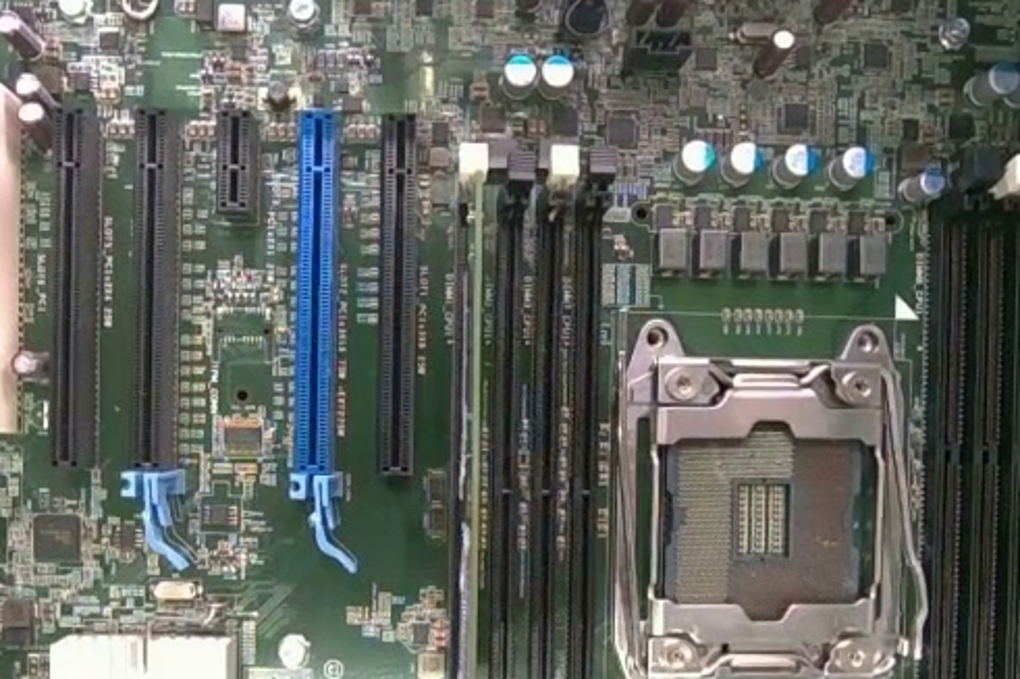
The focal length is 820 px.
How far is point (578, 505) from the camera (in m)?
0.214
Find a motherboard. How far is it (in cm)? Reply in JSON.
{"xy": [557, 351], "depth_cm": 21.4}
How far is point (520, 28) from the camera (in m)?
0.214
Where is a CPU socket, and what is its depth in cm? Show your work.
Pixel: (765, 538)
Edge pixels: (615, 517), (908, 517)
Apparent size = 908 − 615 = 293 px
Actual size ≈ 7.9 cm
Distance from the camera = focal length × actual size ÷ apparent size = 820 × 7.9 ÷ 293 = 22.1 cm
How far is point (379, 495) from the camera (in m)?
0.215
